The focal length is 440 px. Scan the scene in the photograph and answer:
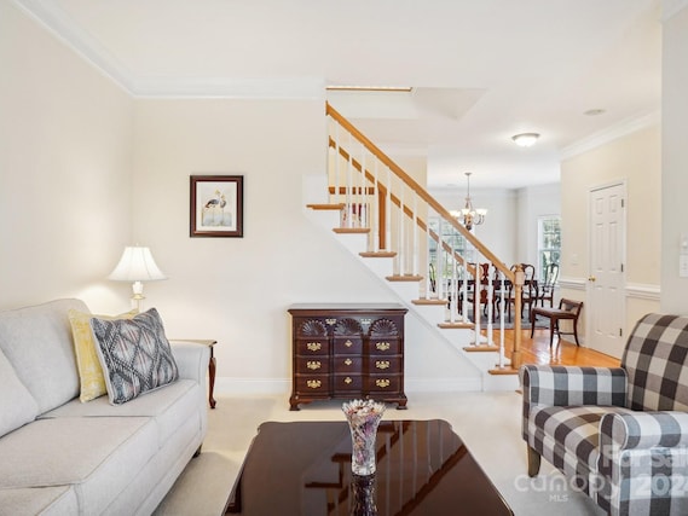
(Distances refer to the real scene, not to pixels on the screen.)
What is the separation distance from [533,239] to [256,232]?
7.92 m

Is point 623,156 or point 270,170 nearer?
point 270,170

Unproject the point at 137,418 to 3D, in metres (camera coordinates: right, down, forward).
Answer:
(-0.92, 0.71, 1.97)

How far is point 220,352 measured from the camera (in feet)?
12.9

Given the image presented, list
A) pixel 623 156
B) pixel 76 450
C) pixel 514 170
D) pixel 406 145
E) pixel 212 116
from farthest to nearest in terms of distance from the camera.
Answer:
pixel 514 170
pixel 406 145
pixel 623 156
pixel 212 116
pixel 76 450

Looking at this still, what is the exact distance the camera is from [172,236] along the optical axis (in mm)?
3940

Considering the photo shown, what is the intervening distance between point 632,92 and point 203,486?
4710 mm

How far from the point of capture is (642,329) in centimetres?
238

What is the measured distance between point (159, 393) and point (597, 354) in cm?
504

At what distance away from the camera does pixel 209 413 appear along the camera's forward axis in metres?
3.39

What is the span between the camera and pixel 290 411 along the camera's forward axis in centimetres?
348

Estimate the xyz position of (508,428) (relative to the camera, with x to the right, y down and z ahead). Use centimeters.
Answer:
(115, 119, 312)

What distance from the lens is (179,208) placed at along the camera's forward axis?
3.94 metres

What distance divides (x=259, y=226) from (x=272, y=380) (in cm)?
137

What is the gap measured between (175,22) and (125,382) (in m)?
2.27

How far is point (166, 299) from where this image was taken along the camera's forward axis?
3938 mm

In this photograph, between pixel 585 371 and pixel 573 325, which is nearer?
pixel 585 371

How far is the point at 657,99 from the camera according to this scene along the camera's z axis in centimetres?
432

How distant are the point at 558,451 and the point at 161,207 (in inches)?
137

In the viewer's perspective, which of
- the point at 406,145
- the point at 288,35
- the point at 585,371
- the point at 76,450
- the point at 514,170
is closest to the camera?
the point at 76,450

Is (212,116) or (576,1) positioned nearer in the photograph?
(576,1)

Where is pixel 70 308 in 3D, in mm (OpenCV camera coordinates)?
(-1548, 288, 2507)

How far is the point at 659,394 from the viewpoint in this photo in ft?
6.99
